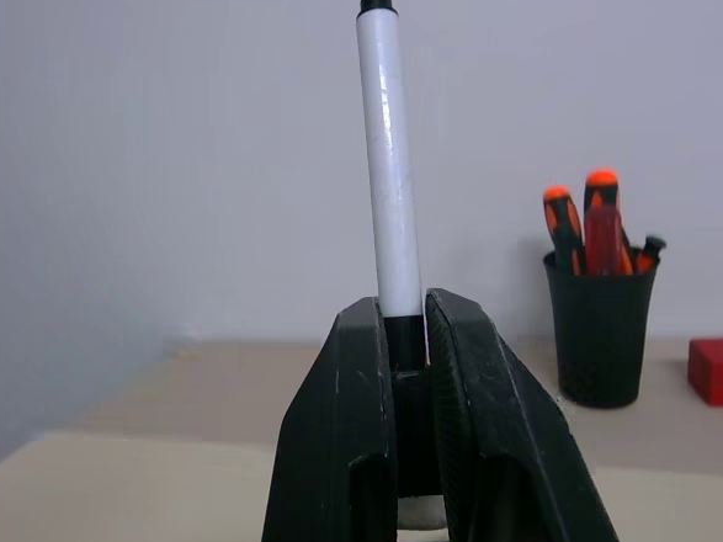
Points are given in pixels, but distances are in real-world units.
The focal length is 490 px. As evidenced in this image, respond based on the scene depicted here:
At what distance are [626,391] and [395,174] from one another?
37.3cm

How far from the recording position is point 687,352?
44.5 centimetres

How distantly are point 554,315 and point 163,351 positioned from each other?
0.484m

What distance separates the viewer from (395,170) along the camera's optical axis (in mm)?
99

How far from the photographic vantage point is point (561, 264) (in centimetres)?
38.3

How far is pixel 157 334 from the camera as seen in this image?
632mm

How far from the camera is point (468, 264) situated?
1.632 feet

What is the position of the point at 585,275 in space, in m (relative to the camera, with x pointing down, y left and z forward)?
(0.003, -0.169, 0.367)

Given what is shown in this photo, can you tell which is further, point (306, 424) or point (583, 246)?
point (583, 246)

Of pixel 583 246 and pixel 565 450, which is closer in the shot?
pixel 565 450

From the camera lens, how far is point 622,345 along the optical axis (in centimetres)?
37.8

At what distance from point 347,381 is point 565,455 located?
0.096 feet

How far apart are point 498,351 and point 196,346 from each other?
0.588 m

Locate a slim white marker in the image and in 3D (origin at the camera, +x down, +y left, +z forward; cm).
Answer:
[387, 153], at (-2.4, -0.5, 10.0)

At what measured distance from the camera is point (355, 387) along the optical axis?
0.068m

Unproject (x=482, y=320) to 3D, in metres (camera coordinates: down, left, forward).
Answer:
(0.008, -0.019, 0.078)

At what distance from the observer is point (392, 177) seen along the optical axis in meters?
0.099
